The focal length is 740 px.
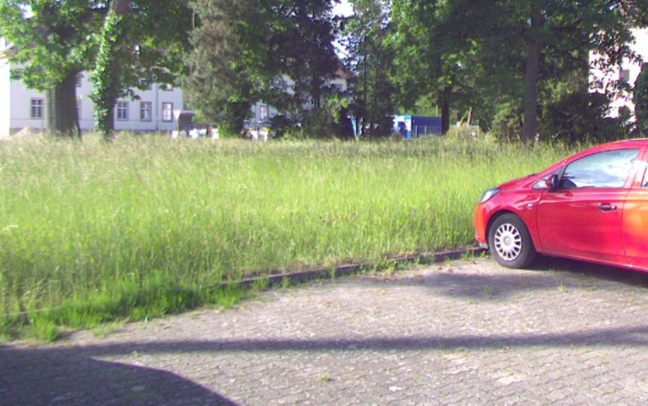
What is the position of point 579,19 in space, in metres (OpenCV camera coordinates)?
(10.90, -7.50, 30.32)

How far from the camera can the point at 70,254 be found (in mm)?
6854

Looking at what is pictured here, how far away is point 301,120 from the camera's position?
5466 centimetres

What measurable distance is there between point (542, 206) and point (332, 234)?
2.35 meters

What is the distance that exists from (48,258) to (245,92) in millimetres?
48621

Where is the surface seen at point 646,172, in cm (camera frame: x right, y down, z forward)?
(312, -27, 692)

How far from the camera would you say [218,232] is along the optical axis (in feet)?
25.3

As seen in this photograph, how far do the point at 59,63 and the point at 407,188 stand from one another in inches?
891

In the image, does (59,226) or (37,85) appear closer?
(59,226)

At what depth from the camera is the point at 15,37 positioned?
28.3 meters

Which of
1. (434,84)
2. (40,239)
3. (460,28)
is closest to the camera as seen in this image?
(40,239)

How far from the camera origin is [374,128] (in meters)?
53.9

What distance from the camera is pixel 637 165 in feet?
22.8

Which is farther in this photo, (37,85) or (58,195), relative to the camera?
(37,85)

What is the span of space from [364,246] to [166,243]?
2.19 metres

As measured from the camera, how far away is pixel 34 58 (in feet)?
85.5

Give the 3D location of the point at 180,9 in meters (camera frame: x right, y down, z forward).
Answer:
(-5.26, -6.92, 27.79)

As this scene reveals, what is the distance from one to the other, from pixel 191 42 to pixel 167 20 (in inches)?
156

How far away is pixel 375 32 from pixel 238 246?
47.0 m

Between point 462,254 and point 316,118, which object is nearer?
point 462,254

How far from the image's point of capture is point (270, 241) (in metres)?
8.09

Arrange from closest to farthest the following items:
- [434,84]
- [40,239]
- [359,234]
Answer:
[40,239]
[359,234]
[434,84]

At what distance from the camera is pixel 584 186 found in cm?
738
